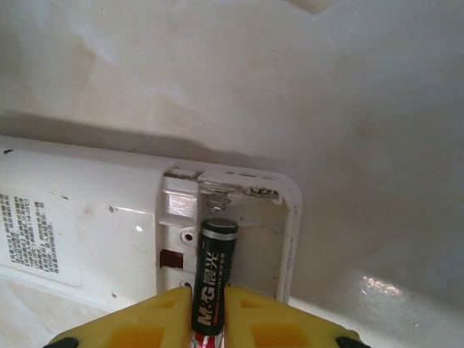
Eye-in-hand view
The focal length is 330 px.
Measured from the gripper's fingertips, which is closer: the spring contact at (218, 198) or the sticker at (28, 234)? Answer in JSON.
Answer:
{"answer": "spring contact"}
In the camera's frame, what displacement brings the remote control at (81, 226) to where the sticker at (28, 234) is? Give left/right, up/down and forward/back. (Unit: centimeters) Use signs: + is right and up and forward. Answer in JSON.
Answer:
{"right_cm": -2.1, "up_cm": -0.4, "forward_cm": 0.9}
